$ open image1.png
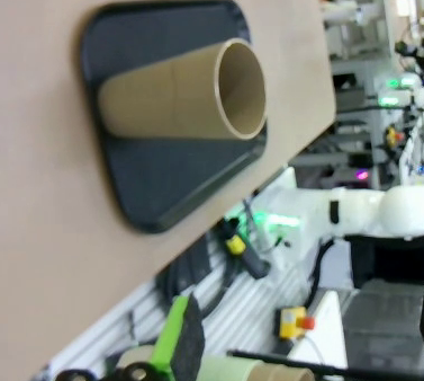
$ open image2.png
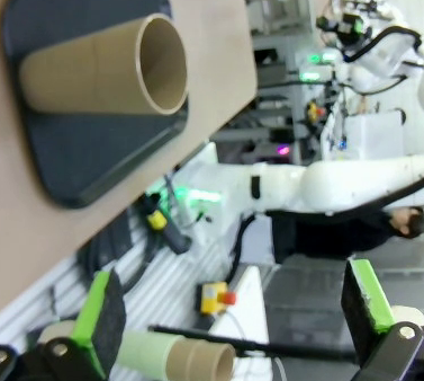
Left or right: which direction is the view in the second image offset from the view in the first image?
right
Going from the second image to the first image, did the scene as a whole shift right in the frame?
yes
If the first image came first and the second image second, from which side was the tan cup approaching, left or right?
right
